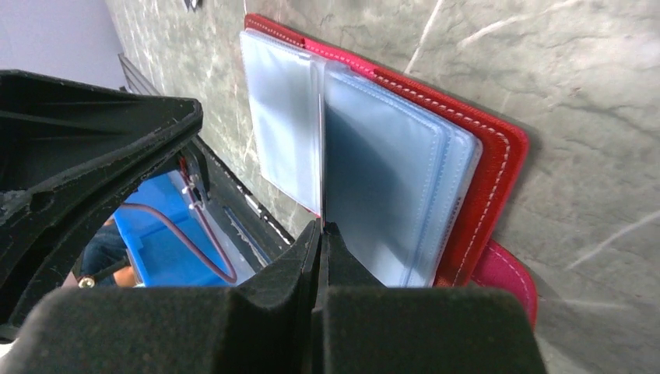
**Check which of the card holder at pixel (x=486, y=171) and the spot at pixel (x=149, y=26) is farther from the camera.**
spot at pixel (x=149, y=26)

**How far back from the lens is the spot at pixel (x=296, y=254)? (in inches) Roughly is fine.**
4

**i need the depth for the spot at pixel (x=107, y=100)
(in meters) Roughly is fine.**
0.16

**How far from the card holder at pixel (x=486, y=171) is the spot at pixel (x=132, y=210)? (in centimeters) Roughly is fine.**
63

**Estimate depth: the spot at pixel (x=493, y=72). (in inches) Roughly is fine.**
4

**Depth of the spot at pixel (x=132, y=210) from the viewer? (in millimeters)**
586

